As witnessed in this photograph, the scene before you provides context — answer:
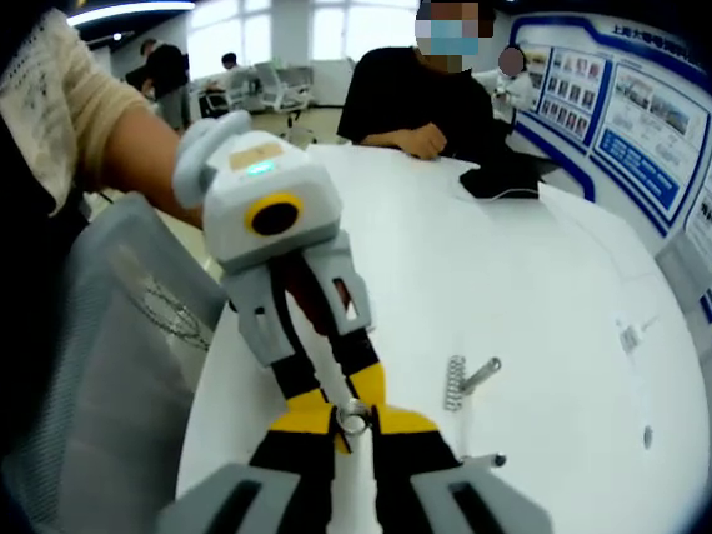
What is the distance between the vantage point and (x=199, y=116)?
244.8 cm

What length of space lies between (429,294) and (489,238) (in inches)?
6.81

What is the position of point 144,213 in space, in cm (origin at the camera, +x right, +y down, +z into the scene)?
(-19.6, -5.3, 18.3)

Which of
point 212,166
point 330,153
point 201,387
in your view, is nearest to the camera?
point 212,166

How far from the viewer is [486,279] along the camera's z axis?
0.316 m

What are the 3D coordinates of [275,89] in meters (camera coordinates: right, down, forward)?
(-0.757, -1.702, 2.013)

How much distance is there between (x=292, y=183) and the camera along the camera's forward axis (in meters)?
0.107

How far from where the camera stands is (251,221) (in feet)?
0.363

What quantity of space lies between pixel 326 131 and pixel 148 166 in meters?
3.241

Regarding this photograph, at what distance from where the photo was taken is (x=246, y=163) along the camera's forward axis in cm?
10.4

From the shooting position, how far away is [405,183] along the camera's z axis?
1.569 ft

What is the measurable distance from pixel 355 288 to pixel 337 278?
0.012 metres

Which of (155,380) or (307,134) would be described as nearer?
(155,380)

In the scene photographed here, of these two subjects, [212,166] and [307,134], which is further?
[307,134]

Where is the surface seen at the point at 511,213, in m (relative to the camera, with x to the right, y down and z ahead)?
(0.305, -0.110, 0.447)

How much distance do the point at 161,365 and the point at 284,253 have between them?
23.1cm

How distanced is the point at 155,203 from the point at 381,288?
0.865 ft

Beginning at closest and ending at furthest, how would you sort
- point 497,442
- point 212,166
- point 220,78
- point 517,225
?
1. point 212,166
2. point 497,442
3. point 517,225
4. point 220,78

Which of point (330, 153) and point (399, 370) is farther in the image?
point (330, 153)

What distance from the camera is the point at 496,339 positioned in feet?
0.831

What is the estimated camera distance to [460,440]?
0.179 m

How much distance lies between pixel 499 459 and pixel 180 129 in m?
3.217

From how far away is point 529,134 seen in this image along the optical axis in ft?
8.681
